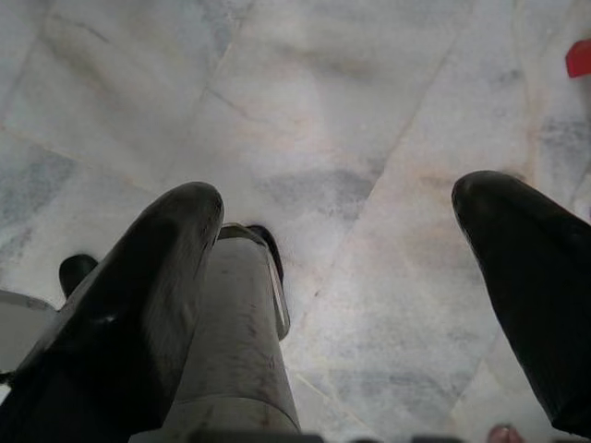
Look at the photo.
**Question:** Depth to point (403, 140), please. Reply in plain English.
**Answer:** Looks like 24.5 inches.

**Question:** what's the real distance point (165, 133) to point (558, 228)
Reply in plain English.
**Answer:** Just about 23.8 inches.

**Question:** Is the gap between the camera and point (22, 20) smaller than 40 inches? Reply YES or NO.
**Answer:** YES

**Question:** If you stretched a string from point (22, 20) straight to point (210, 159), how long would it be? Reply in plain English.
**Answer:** My estimate is 14.1 inches.

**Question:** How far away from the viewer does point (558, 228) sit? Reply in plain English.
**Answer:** Roughly 2.7 inches from the viewpoint.

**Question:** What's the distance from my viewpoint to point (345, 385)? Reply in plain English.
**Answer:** That's 25.0 inches.

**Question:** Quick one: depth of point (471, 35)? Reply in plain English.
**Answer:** Its depth is about 24.5 inches.

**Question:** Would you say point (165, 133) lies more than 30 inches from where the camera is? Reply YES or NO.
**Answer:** NO

